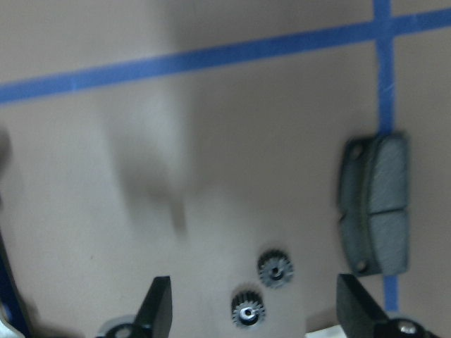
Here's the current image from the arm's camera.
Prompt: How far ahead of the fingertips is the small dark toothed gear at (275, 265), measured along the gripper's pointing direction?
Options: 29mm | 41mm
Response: 41mm

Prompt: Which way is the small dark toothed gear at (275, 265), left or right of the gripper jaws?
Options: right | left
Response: right

